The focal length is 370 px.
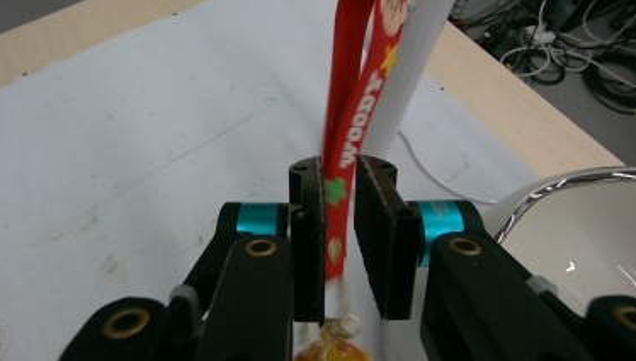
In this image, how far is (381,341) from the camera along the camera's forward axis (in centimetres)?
20.7

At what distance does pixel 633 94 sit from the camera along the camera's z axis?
1.173 m

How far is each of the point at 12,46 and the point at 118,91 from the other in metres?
0.131

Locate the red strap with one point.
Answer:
(349, 125)

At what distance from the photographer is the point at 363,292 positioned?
0.219 m

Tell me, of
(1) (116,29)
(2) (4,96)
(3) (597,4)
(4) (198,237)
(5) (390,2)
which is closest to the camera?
(5) (390,2)

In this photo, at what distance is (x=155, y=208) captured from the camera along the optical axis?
0.770 ft

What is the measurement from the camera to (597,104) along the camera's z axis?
1.167 metres

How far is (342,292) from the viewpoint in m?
0.218

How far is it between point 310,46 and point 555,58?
3.931 feet

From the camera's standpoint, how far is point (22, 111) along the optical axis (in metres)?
0.262

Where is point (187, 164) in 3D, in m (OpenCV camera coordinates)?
(-0.090, -0.011, 0.250)

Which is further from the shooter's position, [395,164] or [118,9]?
[118,9]

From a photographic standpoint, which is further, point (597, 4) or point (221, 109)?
point (597, 4)

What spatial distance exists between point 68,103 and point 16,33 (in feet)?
0.413

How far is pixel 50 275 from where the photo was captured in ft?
0.699

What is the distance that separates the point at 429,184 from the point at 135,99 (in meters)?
0.221

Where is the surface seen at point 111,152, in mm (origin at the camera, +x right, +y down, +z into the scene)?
(-145, -20, 251)
